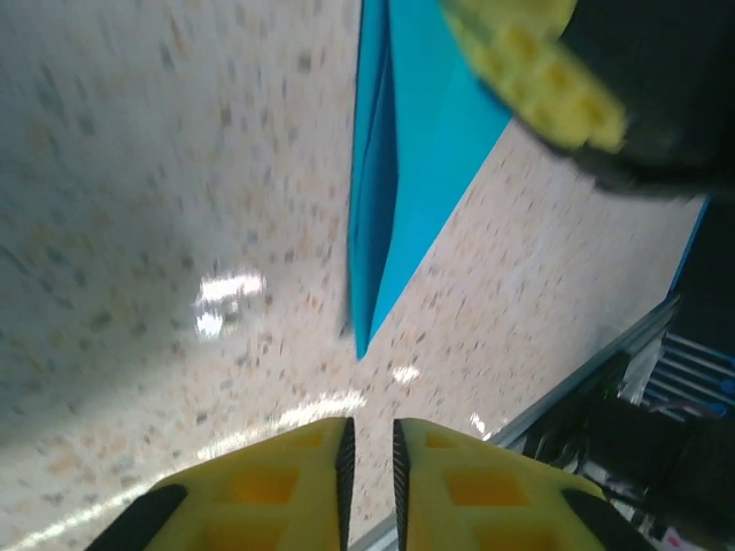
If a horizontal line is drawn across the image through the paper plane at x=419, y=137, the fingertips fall below it.
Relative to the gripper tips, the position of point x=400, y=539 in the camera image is lower.
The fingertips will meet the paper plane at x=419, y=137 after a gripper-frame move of 1.3 centimetres to the right, 4.9 centimetres up and 7.1 centimetres forward.
